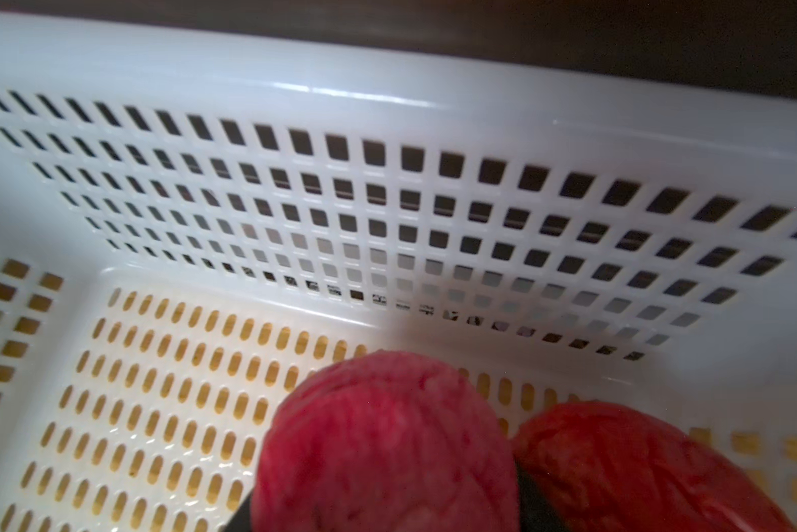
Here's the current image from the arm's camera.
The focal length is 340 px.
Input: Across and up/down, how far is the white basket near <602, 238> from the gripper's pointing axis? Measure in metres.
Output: right 0.060; up 0.056
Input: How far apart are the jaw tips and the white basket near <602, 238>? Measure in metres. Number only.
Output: 0.086
